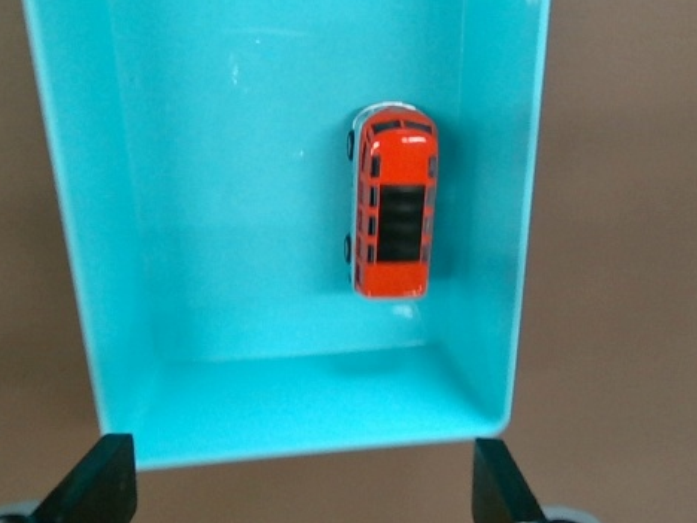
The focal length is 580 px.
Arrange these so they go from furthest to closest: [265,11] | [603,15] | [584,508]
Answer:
[584,508] → [603,15] → [265,11]

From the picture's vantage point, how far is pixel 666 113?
16.11 inches

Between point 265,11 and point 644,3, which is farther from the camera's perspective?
point 644,3

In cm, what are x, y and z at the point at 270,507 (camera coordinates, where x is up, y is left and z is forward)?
(-20.4, 6.5, 48.5)

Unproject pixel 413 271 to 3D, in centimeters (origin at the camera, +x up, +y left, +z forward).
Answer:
(-0.6, -4.1, 36.6)

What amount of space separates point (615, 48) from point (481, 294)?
19.4cm

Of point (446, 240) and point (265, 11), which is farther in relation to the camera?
point (446, 240)

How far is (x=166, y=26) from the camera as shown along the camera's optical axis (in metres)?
0.347

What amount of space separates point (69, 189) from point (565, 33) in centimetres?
32.2

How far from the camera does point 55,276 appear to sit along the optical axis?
392 millimetres

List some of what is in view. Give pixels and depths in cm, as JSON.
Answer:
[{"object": "box", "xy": [297, 401], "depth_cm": 39.2}]

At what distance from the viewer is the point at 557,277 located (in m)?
0.444

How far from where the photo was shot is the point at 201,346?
0.427 m

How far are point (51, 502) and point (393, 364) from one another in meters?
0.324

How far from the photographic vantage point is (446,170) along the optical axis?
398mm

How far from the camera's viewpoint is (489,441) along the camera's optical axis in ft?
0.470

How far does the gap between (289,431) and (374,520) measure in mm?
192

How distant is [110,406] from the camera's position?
1.076 ft
